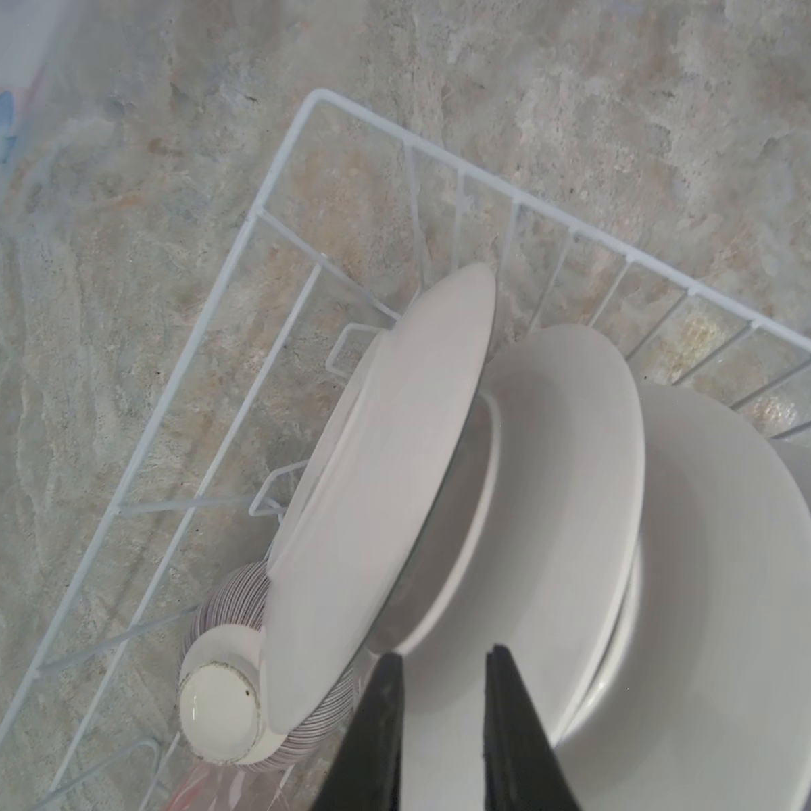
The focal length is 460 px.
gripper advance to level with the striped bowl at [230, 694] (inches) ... 3
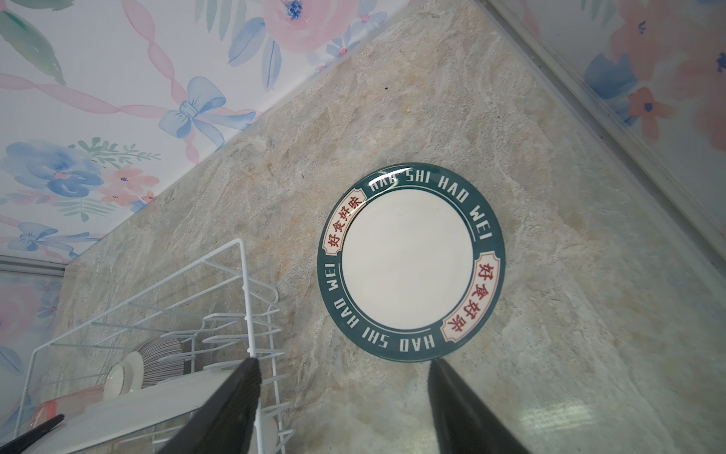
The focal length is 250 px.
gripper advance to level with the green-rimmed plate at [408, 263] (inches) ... 7
